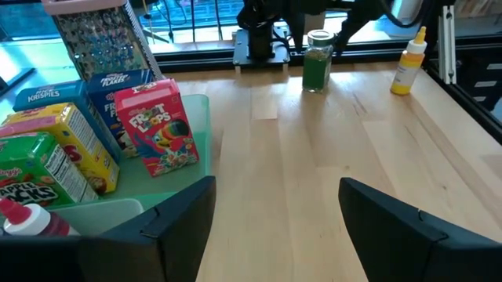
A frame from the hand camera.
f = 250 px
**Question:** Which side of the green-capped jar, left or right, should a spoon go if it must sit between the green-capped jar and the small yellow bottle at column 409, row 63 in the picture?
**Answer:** right

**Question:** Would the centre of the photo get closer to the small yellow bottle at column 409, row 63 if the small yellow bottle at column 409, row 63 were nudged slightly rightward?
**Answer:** no

